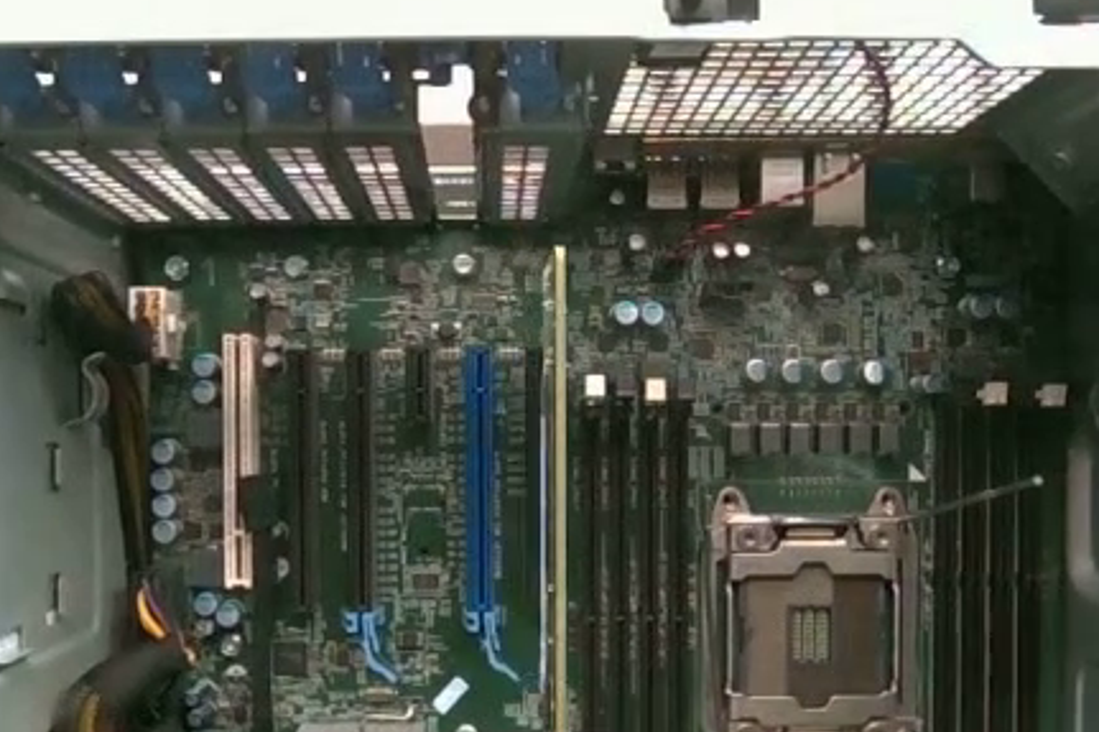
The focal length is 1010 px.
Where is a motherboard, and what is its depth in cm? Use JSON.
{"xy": [636, 475], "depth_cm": 35.0}
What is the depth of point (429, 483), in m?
0.352
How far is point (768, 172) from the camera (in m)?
0.323
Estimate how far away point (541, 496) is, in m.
0.351
